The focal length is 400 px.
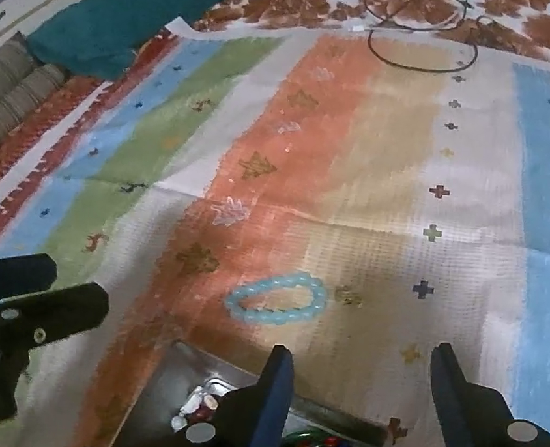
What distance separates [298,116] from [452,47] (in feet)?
0.997

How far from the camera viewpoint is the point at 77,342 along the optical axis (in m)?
0.315

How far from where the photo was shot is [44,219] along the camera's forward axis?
45.3 cm

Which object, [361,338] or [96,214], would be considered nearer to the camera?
[361,338]

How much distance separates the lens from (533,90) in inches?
18.11

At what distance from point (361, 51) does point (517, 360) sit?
1.644 ft

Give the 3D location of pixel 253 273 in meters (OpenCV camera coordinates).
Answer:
(-0.019, 0.042, 0.335)

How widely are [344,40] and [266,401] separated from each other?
24.66 inches

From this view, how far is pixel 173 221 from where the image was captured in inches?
15.46

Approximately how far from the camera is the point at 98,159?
1.673 ft

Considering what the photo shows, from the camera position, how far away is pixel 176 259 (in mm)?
358

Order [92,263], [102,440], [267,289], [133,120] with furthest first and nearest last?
[133,120] > [92,263] > [267,289] > [102,440]

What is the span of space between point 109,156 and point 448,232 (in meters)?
0.433

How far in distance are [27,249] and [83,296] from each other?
359mm

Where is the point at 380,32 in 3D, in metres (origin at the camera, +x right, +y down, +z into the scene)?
(0.162, -0.331, 0.616)

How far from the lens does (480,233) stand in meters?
0.315

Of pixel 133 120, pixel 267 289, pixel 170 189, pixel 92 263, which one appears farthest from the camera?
pixel 133 120

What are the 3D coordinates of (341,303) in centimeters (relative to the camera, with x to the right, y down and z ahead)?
(5.1, 6.2, 30.3)

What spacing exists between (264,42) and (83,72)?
394mm

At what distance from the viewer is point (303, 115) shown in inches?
18.80

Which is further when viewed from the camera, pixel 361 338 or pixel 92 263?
pixel 92 263

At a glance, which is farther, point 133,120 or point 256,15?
point 256,15

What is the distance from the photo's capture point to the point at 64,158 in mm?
541
